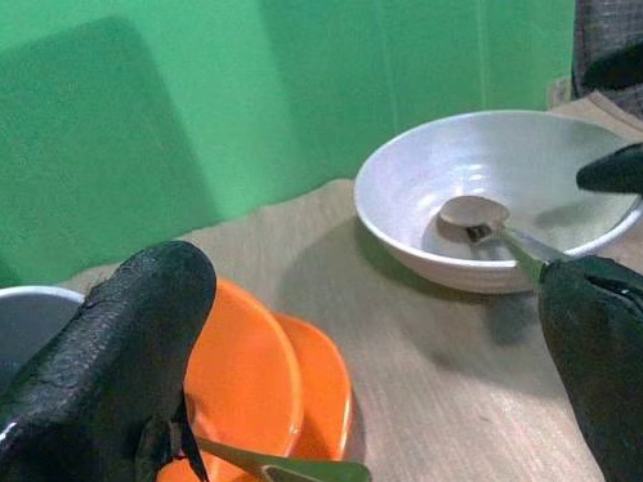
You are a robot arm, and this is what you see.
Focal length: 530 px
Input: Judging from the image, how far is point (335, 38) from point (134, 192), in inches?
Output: Around 7.4 inches
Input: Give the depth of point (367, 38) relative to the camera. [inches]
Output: Around 14.9 inches
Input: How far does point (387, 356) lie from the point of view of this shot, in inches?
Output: Around 11.0 inches
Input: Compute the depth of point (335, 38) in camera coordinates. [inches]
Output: Around 14.7 inches
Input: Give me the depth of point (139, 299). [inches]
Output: Around 2.9 inches
